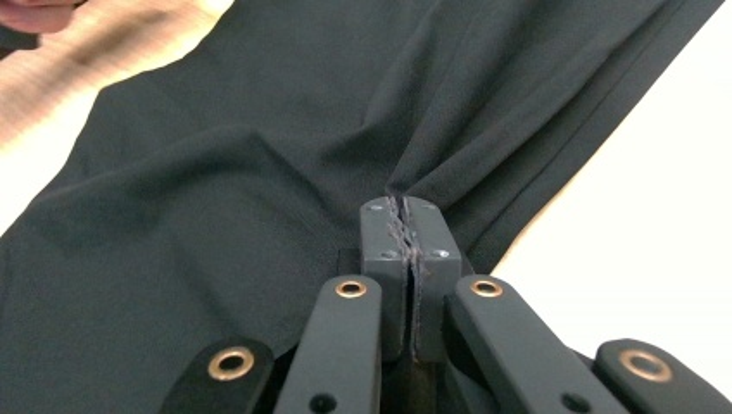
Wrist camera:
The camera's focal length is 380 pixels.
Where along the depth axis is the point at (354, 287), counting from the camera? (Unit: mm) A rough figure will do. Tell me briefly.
75mm or so.
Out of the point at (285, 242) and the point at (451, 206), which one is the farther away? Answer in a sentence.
The point at (285, 242) is the more distant one.
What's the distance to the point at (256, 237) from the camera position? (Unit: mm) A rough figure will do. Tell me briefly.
Approximately 164mm.
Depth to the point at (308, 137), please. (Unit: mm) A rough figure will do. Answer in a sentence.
It's roughly 176mm from the lens.
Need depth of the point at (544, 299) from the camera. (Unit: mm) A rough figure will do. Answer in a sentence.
It's 117mm away.
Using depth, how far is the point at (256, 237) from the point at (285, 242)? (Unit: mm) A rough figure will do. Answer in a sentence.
I get 14mm.
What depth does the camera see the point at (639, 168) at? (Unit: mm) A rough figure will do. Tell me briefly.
About 133mm.
